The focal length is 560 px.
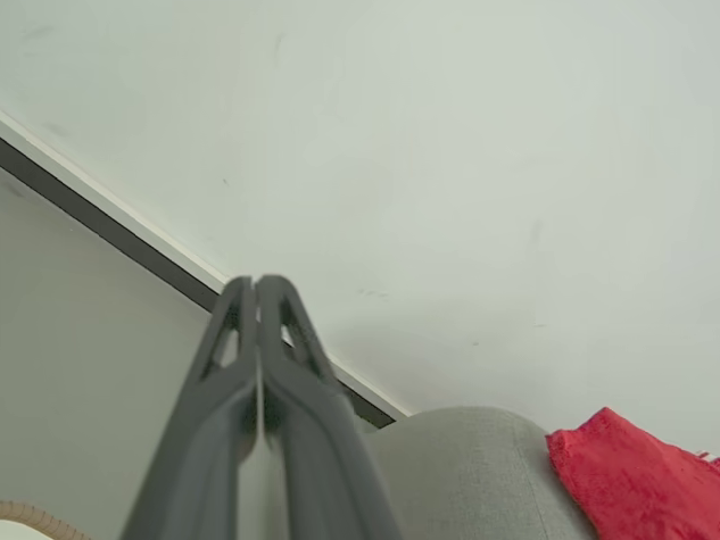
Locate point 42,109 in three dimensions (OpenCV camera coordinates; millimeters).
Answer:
(-391, -201, 625)

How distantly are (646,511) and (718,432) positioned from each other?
689 mm

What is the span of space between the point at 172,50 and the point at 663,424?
1056 millimetres

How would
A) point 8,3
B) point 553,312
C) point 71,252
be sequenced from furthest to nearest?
point 553,312
point 71,252
point 8,3

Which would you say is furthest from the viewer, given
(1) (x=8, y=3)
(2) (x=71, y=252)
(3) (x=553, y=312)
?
(3) (x=553, y=312)

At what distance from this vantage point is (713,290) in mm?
905

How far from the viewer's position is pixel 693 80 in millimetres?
685

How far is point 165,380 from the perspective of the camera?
2.340ft

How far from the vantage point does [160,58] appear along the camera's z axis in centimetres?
60.0

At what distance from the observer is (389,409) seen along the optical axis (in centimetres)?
103.6

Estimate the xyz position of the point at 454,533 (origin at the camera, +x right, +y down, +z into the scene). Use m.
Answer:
(0.092, 0.265, 0.593)

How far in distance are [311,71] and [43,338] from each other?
0.440 m

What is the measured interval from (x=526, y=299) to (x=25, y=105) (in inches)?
29.56

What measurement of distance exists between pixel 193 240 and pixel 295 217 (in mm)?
152

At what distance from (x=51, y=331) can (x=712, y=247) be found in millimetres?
876

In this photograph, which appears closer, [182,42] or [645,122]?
[182,42]

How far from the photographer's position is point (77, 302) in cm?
66.1

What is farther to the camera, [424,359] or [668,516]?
[424,359]

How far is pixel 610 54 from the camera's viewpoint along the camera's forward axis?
25.77 inches

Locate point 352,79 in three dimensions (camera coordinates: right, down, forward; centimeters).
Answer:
(-0.9, -22.0, 64.2)

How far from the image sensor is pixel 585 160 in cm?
74.1

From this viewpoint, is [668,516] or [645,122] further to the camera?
[645,122]

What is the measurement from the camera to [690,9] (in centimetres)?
63.1
